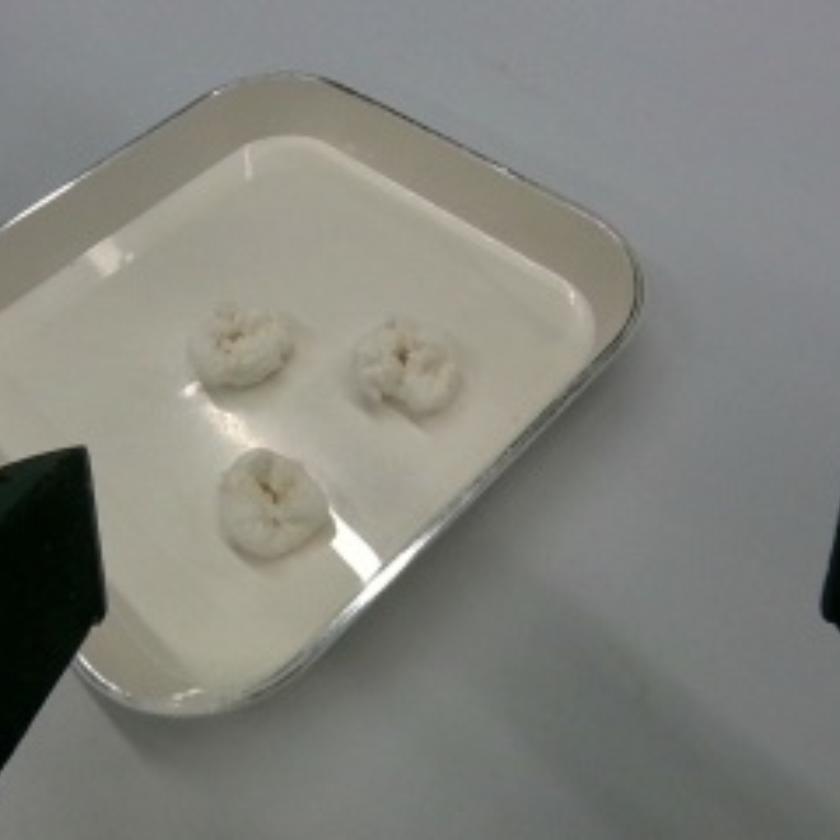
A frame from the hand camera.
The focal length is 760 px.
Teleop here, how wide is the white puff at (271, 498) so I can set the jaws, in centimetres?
2.1 centimetres

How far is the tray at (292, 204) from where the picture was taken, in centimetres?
22.4 centimetres

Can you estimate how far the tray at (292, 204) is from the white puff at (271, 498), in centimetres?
10.2 centimetres

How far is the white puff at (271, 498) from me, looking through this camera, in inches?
6.3 inches

